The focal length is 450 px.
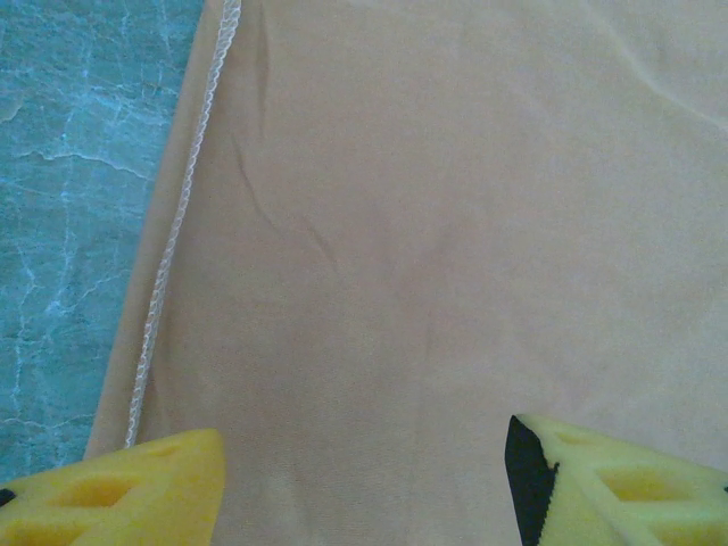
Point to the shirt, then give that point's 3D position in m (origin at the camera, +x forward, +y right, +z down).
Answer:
(375, 250), at (0.150, 0.006, -0.008)

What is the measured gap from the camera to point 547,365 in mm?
166

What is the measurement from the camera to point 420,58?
153 millimetres

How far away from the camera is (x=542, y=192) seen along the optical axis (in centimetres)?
16.5

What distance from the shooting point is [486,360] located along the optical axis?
0.16 m

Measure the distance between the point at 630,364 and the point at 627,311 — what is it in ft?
0.07

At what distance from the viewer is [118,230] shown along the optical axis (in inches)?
5.14

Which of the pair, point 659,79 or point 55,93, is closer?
point 55,93

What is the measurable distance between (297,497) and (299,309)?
61mm

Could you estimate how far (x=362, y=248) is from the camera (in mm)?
148

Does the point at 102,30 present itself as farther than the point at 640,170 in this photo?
No

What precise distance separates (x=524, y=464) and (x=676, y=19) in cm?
19.4

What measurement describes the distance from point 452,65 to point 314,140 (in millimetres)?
57

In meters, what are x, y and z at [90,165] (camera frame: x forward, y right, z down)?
(0.128, -0.078, -0.031)

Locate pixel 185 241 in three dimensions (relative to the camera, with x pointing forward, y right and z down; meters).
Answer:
(0.135, -0.052, -0.010)

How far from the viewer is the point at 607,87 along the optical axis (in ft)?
0.56

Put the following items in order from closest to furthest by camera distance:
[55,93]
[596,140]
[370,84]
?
[55,93]
[370,84]
[596,140]

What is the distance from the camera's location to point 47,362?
0.13 m
